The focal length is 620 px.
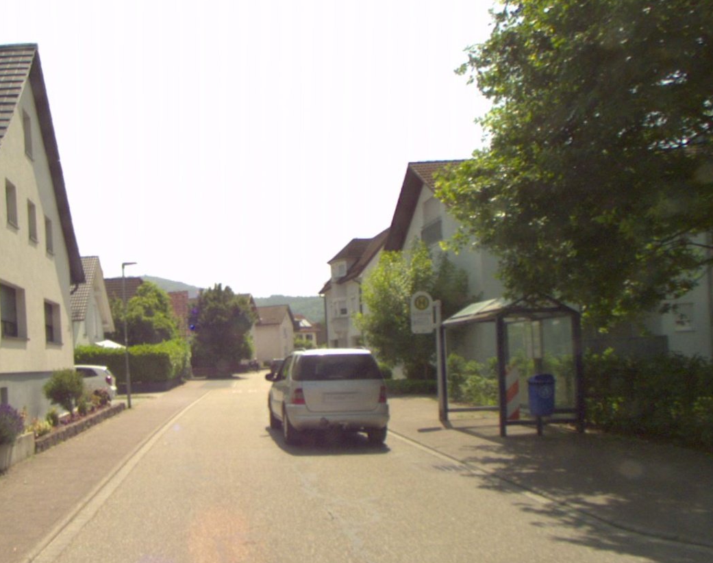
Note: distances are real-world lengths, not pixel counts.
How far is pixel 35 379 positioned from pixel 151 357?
61.9ft

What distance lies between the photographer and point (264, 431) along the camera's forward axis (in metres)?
14.5

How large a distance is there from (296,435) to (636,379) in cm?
569

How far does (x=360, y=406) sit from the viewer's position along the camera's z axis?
413 inches

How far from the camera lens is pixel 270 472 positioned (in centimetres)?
917

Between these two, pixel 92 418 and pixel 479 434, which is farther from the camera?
pixel 92 418

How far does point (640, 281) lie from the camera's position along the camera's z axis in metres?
14.6

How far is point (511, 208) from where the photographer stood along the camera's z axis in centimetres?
1041

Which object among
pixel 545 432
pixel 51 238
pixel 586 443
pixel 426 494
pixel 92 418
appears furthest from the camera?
pixel 51 238

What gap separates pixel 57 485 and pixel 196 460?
282 cm

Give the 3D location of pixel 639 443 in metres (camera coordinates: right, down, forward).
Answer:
(4.38, 2.73, 11.56)

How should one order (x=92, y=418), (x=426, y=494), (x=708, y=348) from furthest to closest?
1. (x=708, y=348)
2. (x=92, y=418)
3. (x=426, y=494)

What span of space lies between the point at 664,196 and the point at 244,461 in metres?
6.85

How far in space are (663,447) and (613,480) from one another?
9.26ft

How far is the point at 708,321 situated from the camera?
2688cm

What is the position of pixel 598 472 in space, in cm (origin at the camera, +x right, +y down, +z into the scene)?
(305, 259, 923)

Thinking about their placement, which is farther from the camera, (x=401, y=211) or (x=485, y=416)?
(x=401, y=211)

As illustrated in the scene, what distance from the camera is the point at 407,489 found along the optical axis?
26.9ft

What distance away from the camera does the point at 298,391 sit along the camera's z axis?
34.1ft

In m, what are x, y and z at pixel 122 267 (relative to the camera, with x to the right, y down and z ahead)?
(-7.75, -0.56, 19.67)

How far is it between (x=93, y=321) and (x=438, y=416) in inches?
1066

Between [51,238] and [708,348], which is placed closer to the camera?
[51,238]

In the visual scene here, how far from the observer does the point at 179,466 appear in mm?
9514
